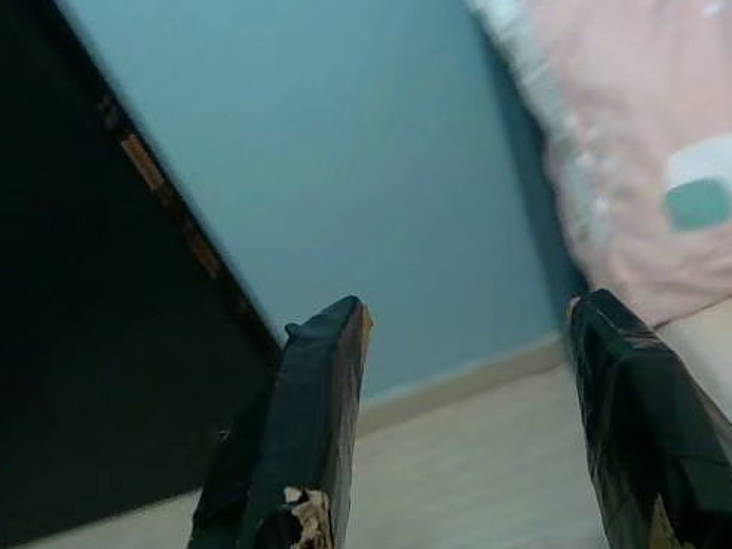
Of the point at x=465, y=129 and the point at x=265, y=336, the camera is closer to the point at x=465, y=129.
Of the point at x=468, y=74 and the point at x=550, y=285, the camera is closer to the point at x=468, y=74.
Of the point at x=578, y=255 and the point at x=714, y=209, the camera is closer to the point at x=714, y=209.
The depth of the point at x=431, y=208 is 88 centimetres.
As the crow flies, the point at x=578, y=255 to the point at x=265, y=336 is 55 centimetres.
